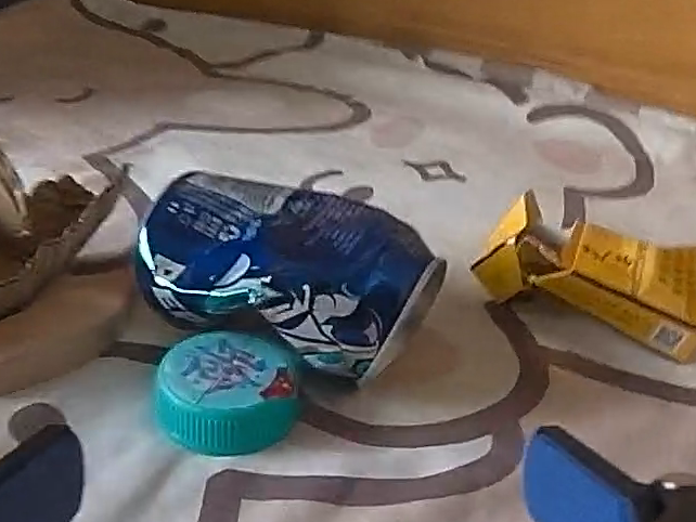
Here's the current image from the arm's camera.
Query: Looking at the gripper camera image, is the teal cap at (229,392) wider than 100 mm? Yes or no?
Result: no
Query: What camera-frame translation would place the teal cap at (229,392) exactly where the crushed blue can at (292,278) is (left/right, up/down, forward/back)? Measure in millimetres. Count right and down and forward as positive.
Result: 20, -37, -1
